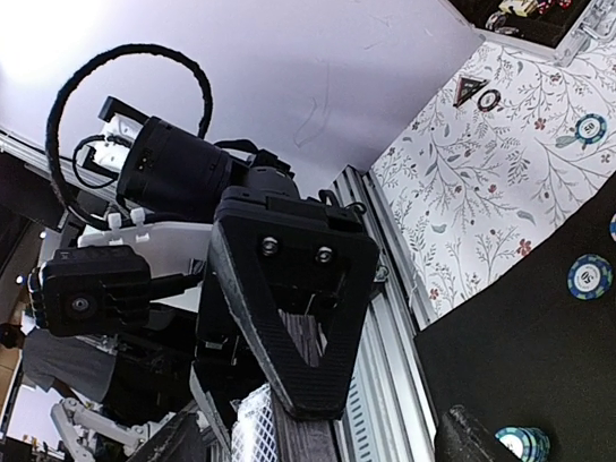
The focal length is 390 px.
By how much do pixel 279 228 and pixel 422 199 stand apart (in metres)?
0.442

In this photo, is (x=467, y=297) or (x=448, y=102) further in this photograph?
(x=448, y=102)

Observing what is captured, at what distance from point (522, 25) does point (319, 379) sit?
0.598m

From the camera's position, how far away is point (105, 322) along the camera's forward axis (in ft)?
0.495

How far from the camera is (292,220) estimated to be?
148mm

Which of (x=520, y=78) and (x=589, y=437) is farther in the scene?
(x=520, y=78)

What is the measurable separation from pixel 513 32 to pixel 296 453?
614mm

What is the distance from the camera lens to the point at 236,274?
0.125m

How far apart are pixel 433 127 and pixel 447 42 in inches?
7.19

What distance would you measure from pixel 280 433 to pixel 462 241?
0.410 m

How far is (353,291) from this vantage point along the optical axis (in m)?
0.139

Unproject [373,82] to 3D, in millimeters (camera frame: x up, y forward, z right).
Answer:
(270, 660, 117)

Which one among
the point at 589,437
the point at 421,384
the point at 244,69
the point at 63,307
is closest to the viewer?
the point at 63,307

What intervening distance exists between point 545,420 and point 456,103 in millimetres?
470

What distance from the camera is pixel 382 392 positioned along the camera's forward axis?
0.451 metres

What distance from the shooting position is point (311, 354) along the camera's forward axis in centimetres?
12.2

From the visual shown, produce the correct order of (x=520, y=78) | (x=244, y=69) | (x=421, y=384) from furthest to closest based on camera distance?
(x=244, y=69) → (x=520, y=78) → (x=421, y=384)

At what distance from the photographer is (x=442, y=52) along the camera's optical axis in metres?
0.623

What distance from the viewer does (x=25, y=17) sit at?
483mm

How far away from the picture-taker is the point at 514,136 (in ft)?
1.429

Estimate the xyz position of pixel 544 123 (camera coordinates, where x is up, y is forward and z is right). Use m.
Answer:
(0.132, 0.400, 0.288)

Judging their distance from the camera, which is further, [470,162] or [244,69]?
[244,69]

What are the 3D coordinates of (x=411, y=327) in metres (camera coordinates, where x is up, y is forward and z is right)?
(-0.121, 0.460, 0.129)
